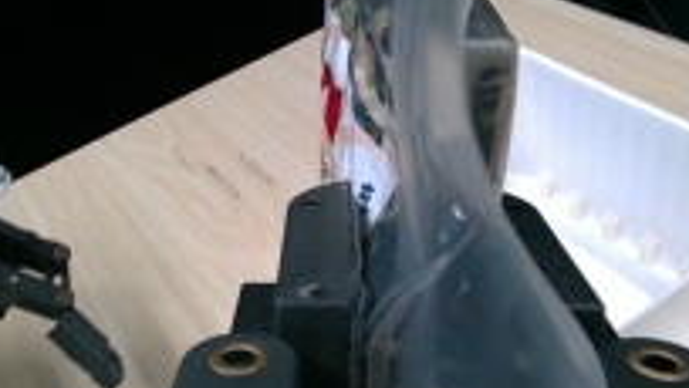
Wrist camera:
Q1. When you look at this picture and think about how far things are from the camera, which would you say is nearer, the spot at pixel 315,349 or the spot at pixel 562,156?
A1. The spot at pixel 315,349

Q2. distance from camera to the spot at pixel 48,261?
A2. 13.6 inches

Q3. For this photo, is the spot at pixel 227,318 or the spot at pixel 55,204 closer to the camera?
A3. The spot at pixel 227,318

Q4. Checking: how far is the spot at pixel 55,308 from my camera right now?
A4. 13.2 inches

